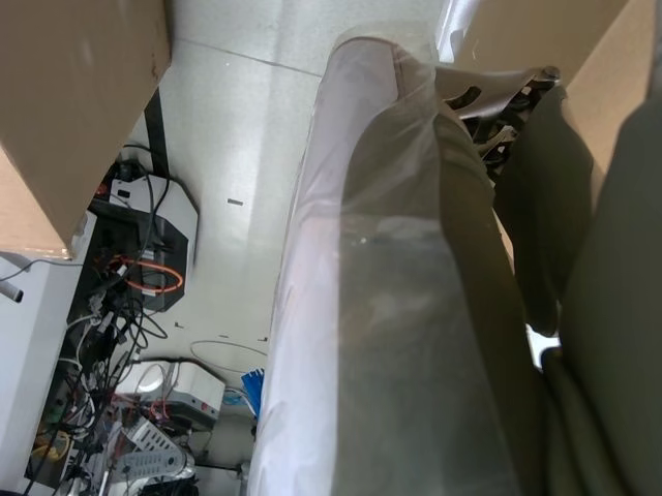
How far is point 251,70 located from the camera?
722mm

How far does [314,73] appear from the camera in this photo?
0.712 m

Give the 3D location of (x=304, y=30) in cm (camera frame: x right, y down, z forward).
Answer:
(-4.7, -35.1, 65.3)

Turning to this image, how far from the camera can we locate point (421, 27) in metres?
0.626

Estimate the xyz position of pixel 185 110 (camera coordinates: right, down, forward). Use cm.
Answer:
(-29.4, -27.4, 80.6)

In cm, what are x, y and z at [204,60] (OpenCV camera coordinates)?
(-22.8, -33.1, 71.3)

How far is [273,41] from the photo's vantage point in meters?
0.672

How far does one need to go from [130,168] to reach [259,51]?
0.433 m

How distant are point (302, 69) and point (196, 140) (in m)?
0.301

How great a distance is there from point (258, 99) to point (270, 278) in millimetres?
728

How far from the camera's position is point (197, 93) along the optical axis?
2.524 ft

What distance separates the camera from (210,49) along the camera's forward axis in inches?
27.32

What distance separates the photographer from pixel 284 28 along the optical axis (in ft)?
2.142

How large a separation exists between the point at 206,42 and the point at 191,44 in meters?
0.026

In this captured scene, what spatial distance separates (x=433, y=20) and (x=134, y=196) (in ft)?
2.312

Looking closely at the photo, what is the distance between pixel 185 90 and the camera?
0.767 metres

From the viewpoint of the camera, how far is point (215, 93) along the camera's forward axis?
76.8 centimetres
